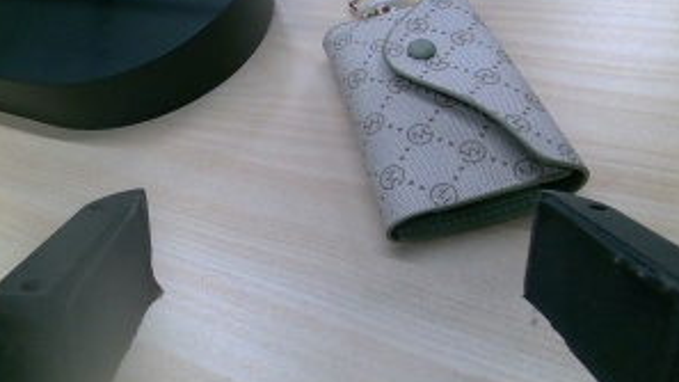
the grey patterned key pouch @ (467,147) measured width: 5.9 cm
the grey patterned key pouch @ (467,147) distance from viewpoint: 16.3 cm
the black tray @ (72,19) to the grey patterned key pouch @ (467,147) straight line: 24.3 cm
